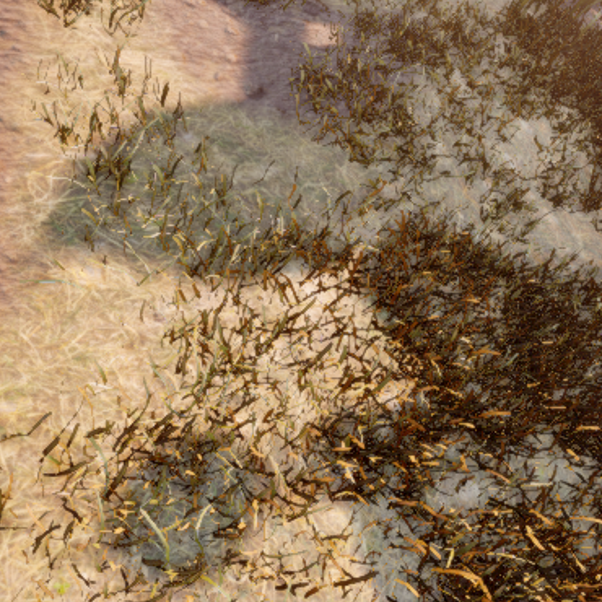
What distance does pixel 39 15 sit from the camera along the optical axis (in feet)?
21.2

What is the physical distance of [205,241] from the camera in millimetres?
4623

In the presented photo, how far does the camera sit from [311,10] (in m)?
8.04

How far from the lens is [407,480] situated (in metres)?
4.01

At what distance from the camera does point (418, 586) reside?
3.68 metres

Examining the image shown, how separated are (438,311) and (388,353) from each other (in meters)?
1.15

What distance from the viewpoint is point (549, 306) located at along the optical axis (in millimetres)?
6696

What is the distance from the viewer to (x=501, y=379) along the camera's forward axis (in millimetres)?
5213

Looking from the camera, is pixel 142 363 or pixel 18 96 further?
pixel 18 96

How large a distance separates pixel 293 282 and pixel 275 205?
0.98m

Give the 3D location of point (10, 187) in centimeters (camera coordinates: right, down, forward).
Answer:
(-250, -95, 486)

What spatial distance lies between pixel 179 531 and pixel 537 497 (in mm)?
3471

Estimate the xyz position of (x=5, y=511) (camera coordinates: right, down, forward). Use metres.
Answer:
(-1.83, 1.33, 3.27)

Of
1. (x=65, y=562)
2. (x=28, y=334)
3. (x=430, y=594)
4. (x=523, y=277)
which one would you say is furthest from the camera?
(x=523, y=277)

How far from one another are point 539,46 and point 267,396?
8384 mm

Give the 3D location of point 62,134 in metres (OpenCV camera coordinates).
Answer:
(-2.17, -1.50, 5.17)

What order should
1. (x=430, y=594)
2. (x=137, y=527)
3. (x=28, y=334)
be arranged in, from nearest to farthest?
(x=137, y=527), (x=430, y=594), (x=28, y=334)

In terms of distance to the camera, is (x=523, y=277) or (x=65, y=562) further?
(x=523, y=277)

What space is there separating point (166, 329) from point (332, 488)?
1.85 m

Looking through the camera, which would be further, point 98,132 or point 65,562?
point 98,132

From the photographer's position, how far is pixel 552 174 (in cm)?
803

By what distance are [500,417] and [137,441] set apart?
339cm

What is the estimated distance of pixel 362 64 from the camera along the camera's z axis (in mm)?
7138
